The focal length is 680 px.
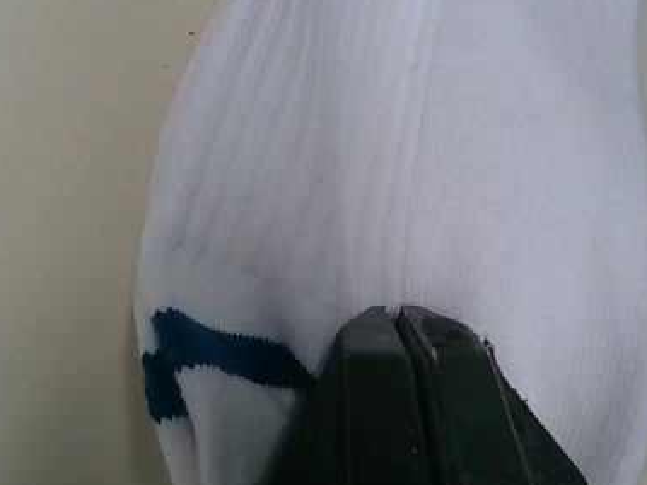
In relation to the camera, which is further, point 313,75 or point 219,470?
point 313,75

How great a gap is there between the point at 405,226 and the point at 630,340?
0.04 metres

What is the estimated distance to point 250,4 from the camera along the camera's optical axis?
0.361 ft

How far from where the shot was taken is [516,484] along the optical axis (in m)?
0.06

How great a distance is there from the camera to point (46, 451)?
0.299 ft

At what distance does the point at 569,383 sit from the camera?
97mm

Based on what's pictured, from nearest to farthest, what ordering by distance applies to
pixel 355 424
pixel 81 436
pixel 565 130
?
pixel 355 424 → pixel 81 436 → pixel 565 130

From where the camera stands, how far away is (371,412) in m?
0.07

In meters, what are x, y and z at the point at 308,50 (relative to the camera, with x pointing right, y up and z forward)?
(-0.002, 0.030, 0.107)

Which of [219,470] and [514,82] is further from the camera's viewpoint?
[514,82]

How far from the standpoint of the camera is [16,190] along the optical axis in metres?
0.11

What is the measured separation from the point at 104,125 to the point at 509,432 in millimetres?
78

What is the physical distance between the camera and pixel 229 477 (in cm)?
7.9

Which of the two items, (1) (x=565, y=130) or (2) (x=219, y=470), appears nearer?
(2) (x=219, y=470)

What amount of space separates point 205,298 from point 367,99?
41 millimetres

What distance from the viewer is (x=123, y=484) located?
88 millimetres

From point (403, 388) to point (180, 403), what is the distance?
0.103ft

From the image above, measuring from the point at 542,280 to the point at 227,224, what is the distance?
0.05 metres

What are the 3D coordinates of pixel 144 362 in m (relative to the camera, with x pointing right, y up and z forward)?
(-0.024, -0.016, 0.089)

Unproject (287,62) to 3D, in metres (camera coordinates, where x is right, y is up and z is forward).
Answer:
(-0.006, 0.028, 0.105)

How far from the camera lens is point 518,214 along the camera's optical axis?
4.14 inches

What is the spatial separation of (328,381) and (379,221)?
34mm

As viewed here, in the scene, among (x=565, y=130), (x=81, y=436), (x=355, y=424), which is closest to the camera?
(x=355, y=424)
